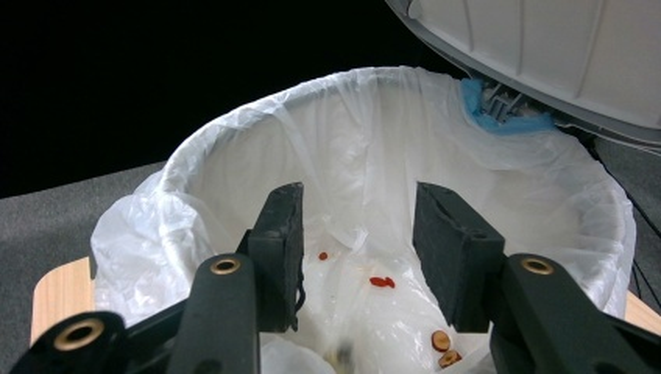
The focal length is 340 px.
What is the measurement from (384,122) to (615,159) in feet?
5.681

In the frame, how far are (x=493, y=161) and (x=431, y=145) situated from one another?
52mm

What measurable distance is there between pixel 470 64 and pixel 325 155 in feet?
0.386

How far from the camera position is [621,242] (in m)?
0.141

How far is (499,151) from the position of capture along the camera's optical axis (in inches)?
7.76

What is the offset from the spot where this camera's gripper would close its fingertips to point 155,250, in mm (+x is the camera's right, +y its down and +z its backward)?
(-83, 20, -31)

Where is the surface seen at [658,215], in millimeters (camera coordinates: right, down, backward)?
(1240, 110, -1272)

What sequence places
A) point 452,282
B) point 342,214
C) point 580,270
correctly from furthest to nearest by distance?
point 342,214 > point 580,270 > point 452,282

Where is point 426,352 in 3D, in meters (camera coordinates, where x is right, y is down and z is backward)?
(0.083, 0.143, -0.289)

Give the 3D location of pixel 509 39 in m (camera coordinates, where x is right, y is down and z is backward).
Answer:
(0.094, -0.077, -0.176)

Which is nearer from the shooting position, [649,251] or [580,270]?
[580,270]

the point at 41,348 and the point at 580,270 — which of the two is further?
the point at 580,270

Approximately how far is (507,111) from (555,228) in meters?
0.072

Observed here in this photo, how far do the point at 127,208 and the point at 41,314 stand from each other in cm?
31.2

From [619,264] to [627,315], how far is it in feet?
1.073

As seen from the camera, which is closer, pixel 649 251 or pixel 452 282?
pixel 452 282

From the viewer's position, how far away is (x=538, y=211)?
19.5 centimetres

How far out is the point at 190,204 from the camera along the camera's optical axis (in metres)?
0.150

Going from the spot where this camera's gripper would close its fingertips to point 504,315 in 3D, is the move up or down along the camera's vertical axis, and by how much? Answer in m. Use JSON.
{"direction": "down", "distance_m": 0.021}

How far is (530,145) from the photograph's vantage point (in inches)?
7.44

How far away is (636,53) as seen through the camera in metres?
0.127

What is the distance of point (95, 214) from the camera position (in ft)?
4.111

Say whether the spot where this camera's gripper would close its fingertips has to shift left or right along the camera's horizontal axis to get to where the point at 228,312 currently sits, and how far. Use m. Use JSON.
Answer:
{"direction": "left", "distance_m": 0.026}

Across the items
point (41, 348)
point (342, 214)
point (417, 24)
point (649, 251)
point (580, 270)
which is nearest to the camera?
point (41, 348)

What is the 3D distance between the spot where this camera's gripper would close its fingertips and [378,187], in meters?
0.192

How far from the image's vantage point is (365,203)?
0.317 m

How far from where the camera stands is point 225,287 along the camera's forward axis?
0.062m
